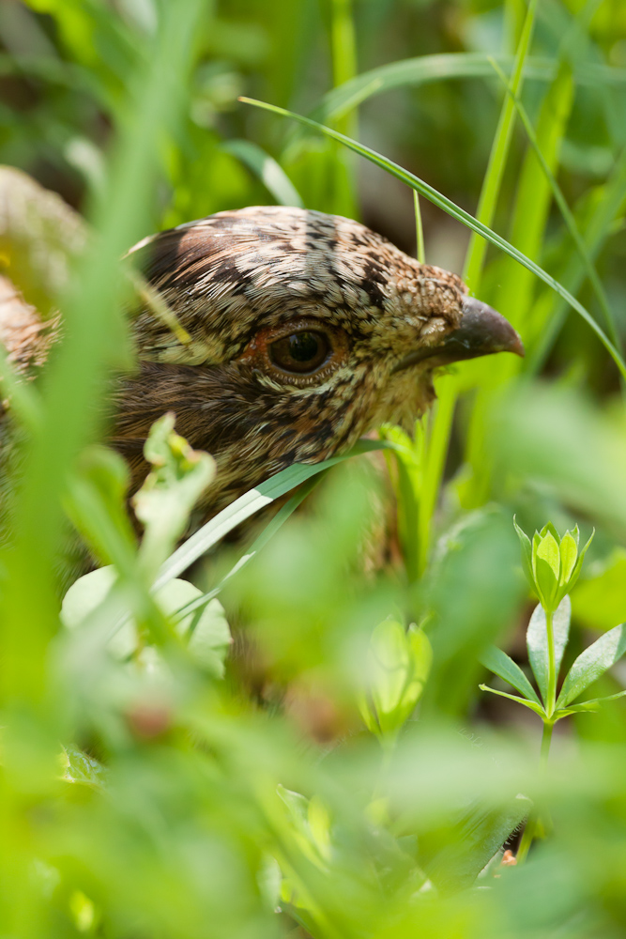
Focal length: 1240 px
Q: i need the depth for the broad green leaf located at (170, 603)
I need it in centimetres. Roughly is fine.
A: 14 centimeters.
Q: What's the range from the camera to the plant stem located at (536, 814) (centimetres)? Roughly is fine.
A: 15 centimeters.
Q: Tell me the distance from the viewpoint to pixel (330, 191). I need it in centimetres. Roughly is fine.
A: 22 centimeters.
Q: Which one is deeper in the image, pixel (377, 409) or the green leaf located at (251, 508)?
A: Pixel (377, 409).
